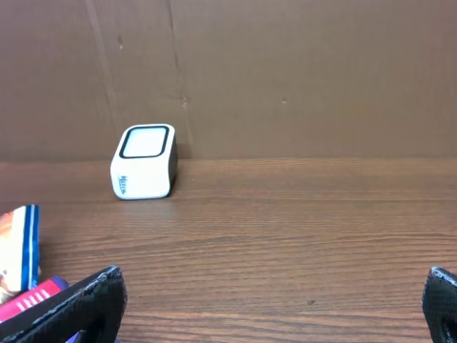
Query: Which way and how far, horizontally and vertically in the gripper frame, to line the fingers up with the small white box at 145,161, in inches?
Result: left 8.0in and down 4.6in
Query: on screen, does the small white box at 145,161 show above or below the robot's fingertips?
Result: above
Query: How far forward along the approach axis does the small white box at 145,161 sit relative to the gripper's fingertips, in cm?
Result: 37.3cm
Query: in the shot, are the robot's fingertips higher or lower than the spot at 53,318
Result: higher
